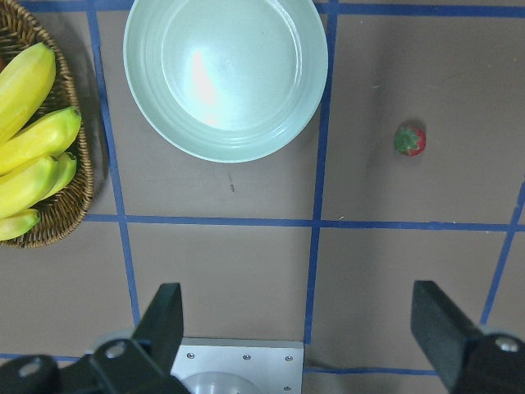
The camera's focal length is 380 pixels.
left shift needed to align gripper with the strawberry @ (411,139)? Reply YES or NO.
NO
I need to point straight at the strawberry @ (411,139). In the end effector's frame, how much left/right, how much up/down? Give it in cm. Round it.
It's 13 centimetres right and 5 centimetres up.
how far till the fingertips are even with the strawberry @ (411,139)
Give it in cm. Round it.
That'd be 25 centimetres.
